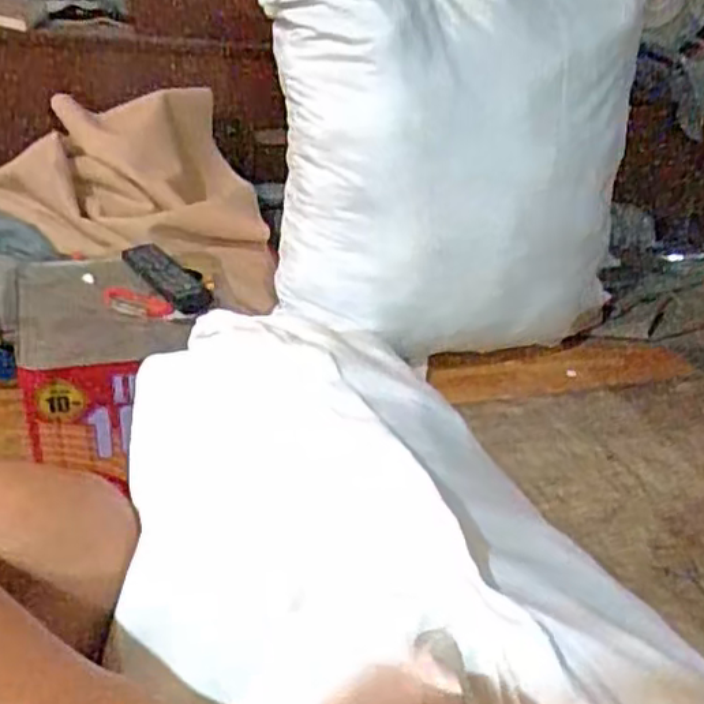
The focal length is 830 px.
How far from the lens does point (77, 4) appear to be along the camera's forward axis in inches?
54.80

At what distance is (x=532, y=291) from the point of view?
1198 millimetres

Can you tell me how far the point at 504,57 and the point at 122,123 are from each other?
2.002 ft

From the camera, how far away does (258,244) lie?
4.052 ft

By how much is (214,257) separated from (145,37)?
42.0cm

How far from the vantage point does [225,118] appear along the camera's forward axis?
1.407 metres

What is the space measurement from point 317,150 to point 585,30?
1.319ft

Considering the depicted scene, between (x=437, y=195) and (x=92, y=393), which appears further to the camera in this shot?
(x=437, y=195)

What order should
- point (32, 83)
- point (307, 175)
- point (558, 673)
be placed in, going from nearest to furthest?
point (558, 673) → point (307, 175) → point (32, 83)

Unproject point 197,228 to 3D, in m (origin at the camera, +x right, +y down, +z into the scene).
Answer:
(-0.224, -0.178, 1.215)

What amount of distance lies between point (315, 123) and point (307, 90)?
1.64 inches

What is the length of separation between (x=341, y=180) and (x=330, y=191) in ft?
0.089

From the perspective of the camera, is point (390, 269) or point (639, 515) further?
point (390, 269)

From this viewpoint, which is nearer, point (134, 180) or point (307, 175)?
point (307, 175)

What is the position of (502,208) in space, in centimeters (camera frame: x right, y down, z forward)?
(20.0, -19.1, 110.7)

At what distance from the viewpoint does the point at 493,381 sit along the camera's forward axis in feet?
4.084

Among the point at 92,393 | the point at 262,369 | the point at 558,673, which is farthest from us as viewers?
the point at 92,393

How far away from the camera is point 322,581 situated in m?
0.321

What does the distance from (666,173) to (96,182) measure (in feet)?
3.584

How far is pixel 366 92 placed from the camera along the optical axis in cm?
104.2

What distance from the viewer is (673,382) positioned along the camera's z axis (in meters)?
1.308

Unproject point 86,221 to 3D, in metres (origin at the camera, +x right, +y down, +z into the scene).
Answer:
(-0.374, -0.183, 1.188)

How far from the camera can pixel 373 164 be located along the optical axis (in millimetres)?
1071
